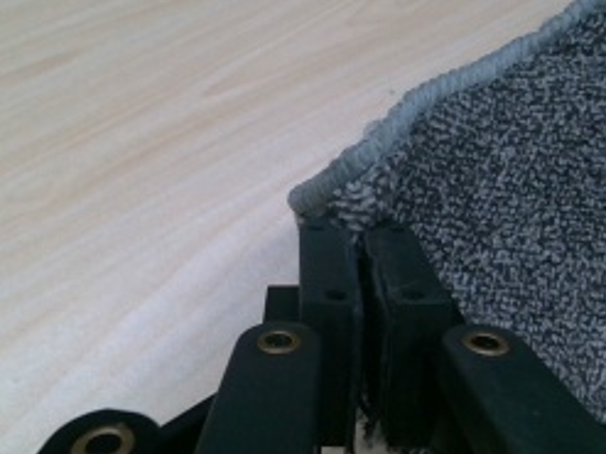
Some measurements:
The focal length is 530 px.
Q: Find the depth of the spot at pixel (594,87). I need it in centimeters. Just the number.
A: 10.3
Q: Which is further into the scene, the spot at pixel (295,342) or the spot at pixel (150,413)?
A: spot at pixel (150,413)
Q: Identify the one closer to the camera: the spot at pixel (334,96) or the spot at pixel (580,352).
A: spot at pixel (580,352)
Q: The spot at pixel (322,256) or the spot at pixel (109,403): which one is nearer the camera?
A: spot at pixel (322,256)
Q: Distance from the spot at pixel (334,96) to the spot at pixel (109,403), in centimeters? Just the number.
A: 14.0
